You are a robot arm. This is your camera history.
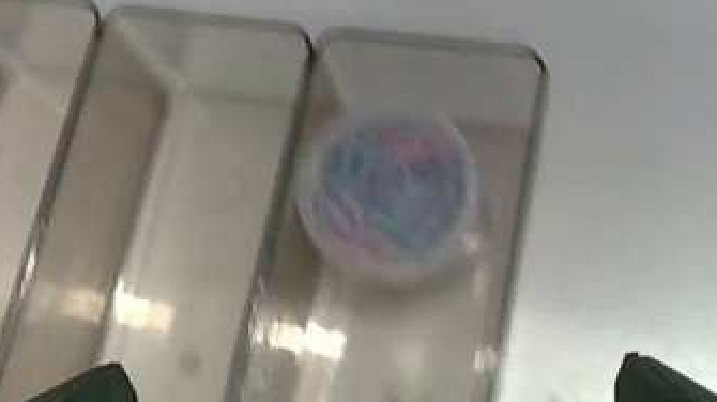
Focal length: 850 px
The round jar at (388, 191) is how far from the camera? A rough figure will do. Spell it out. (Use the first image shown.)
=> twenty-eight centimetres
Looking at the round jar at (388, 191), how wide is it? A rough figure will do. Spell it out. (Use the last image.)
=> six centimetres
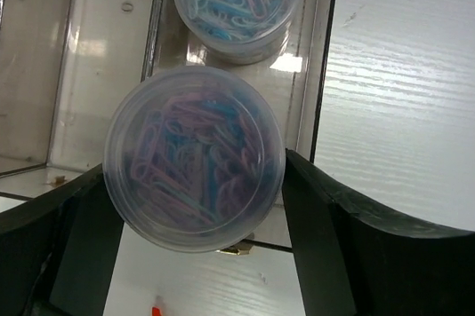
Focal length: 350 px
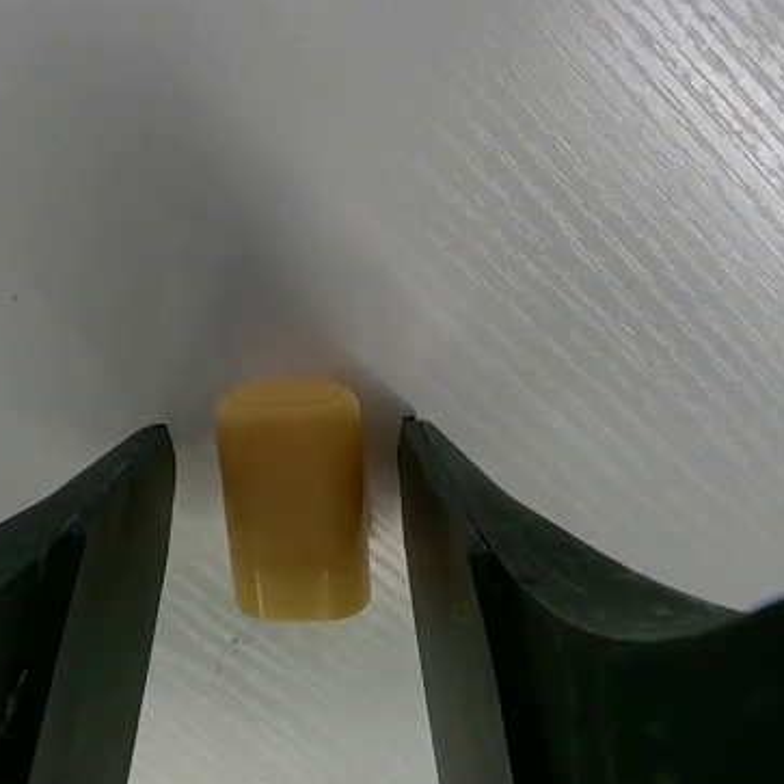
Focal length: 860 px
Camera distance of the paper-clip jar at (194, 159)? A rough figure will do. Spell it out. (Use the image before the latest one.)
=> eleven centimetres
